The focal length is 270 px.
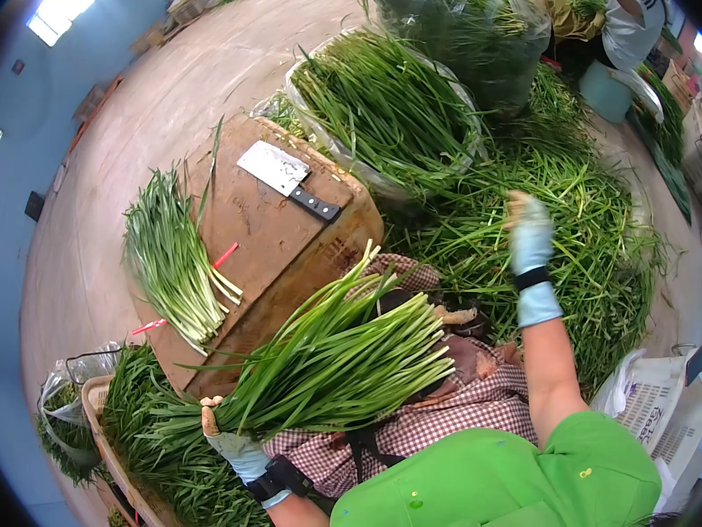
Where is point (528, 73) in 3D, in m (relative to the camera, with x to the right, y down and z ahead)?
(0.580, -0.632, 0.576)

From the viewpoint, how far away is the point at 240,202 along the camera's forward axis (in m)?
0.479

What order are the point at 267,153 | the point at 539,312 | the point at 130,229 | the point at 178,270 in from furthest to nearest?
the point at 130,229, the point at 267,153, the point at 178,270, the point at 539,312

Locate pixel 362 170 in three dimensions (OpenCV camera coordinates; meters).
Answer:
(0.025, -0.206, 0.577)

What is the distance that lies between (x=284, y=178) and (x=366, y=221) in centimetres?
17.5

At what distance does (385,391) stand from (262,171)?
0.444 m

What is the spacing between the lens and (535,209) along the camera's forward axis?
1.061 ft

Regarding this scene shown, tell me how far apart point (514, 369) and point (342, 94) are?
69.7cm

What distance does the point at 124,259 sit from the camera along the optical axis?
1.743 feet

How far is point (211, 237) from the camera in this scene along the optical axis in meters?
0.479

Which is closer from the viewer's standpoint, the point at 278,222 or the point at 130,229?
the point at 278,222

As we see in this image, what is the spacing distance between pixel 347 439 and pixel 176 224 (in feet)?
1.754

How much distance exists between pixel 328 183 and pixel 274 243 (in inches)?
5.42

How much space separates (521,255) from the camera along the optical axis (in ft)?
1.059

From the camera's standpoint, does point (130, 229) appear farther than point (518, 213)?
Yes

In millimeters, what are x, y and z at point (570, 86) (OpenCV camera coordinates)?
(1032, -850, 728)

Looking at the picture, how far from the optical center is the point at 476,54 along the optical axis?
21.76 inches

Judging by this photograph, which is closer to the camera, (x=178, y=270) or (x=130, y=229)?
(x=178, y=270)

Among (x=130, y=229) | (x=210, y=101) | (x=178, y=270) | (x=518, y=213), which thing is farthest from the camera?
(x=210, y=101)

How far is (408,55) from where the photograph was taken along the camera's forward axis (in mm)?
535

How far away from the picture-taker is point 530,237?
317 mm

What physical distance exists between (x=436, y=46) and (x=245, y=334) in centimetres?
89.9

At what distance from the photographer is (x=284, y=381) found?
0.315 m
